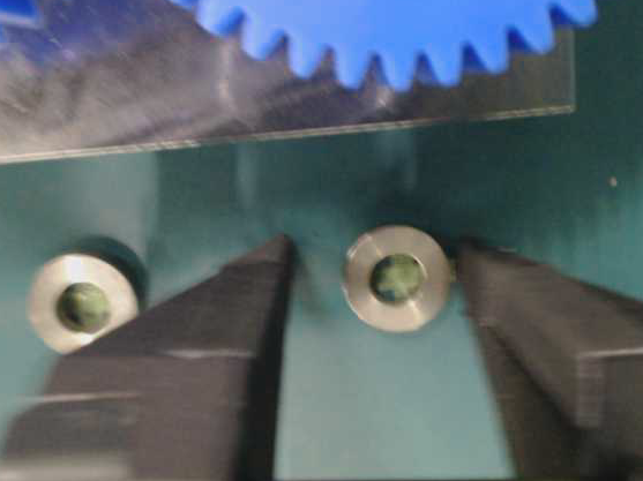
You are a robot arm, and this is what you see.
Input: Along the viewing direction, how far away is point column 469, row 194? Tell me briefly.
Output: 16.6 cm from the camera.
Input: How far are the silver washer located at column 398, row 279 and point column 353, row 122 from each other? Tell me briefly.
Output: Somewhere around 4.0 cm.
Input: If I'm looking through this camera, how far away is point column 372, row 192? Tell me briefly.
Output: Maybe 16.5 cm.
